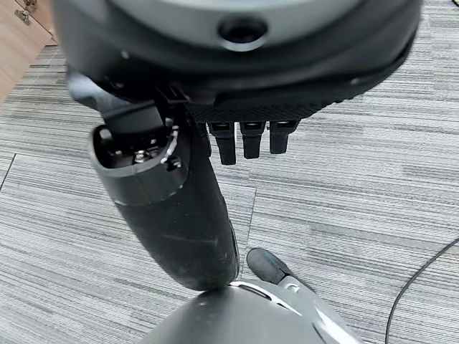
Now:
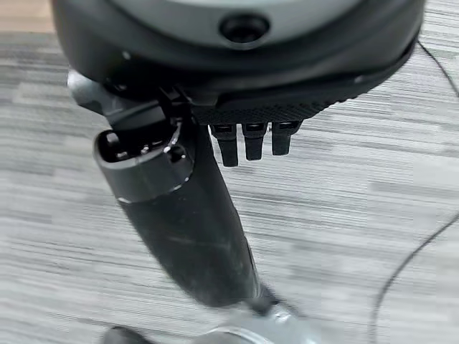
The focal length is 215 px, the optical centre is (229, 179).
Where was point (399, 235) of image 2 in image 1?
[434, 224]
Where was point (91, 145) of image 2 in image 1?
hidden
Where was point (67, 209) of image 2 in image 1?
hidden
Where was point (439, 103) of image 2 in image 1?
out of view
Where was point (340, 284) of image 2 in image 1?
[360, 269]
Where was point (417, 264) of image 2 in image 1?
[453, 256]
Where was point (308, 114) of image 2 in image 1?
on the gripper
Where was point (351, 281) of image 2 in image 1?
[373, 267]
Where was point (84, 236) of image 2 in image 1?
hidden
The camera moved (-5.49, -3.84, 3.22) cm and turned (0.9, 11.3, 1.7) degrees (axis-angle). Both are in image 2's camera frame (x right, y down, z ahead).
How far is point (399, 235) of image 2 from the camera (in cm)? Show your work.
In image 1: (434, 224)
Lens distortion: small
Without the rotation = (434, 224) rotated by (-0.9, -11.3, -1.7) degrees = (367, 216)
Shift in x = 367 - 399 = -32 px
Pixels from centre = 367 - 229 = 138 px
Depth = (focal length × move right - pixels from centre × move ahead) / shift = (215 × (-5.49) - 138 × 3.22) / (-32) = (-1180.35 - 444.36) / (-32) = -1624.71 / (-32) = 50.8 cm
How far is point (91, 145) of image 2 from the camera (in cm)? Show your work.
In image 1: hidden, so can't triangulate
Depth ≈ 59.3 cm
